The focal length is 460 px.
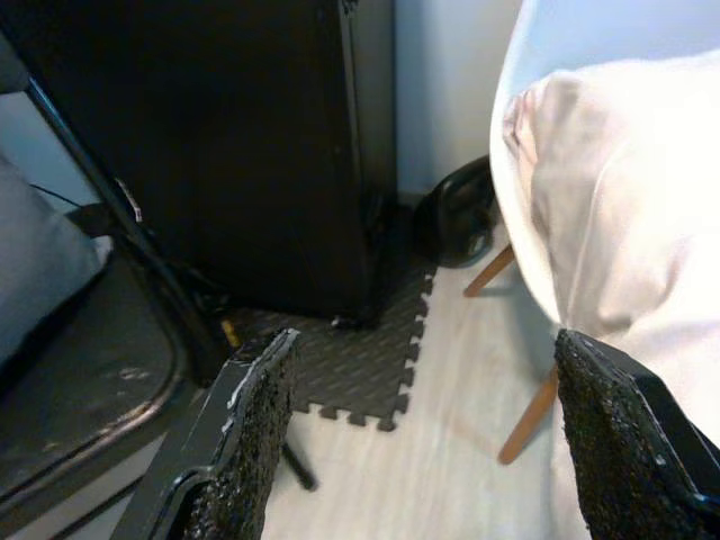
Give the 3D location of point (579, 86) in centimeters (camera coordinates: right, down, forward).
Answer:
(23.2, -19.8, 48.3)

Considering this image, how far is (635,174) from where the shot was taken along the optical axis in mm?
364

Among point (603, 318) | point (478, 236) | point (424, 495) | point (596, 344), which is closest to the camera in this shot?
point (596, 344)

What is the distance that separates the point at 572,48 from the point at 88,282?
63.9 cm

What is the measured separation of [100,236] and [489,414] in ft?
2.207

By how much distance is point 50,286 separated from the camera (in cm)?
48.6

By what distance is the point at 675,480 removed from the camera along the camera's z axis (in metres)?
0.064

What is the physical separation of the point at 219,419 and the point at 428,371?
838 mm

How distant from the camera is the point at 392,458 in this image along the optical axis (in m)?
0.795

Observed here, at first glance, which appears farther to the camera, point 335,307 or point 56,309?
point 335,307

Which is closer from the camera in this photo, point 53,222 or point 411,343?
point 53,222

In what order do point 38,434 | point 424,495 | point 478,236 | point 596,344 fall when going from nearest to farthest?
point 596,344 < point 38,434 < point 424,495 < point 478,236

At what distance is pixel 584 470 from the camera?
92 millimetres

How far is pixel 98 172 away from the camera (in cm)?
51.6

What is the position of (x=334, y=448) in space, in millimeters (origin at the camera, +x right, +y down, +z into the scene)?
(-51, 318, 814)

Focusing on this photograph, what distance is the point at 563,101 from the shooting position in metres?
0.501

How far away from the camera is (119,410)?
45.3 centimetres

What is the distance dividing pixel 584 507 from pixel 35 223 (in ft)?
1.781

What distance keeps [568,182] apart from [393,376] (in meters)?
0.540

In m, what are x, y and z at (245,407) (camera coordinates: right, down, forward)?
(-0.020, 0.023, 0.077)

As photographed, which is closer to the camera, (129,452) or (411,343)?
(129,452)

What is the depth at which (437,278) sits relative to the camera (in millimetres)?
1016
